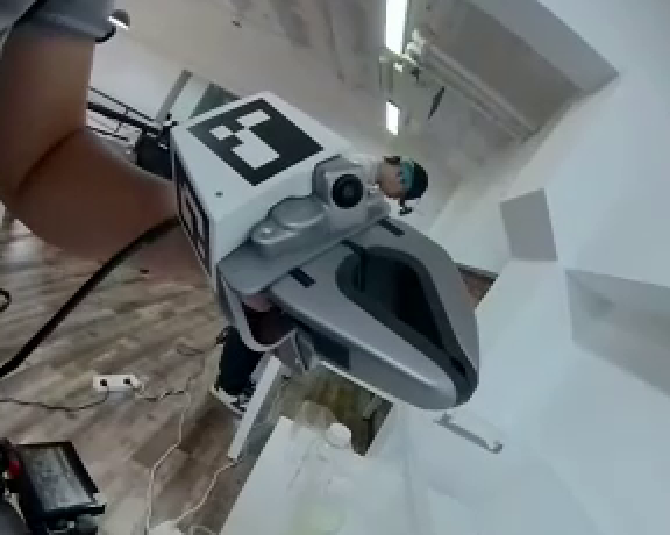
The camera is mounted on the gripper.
depth to point column 357, row 59: 16.9ft.
depth margin point column 108, row 431 over point column 519, row 282: 1.2ft.
farther item, point column 503, row 310 vs point column 373, row 129: Point column 373, row 129.
depth to point column 512, row 73: 8.5ft.
sensor-to-point column 354, row 273 distance: 0.6ft.
point column 373, row 129 → point column 519, row 282 length: 17.9ft.
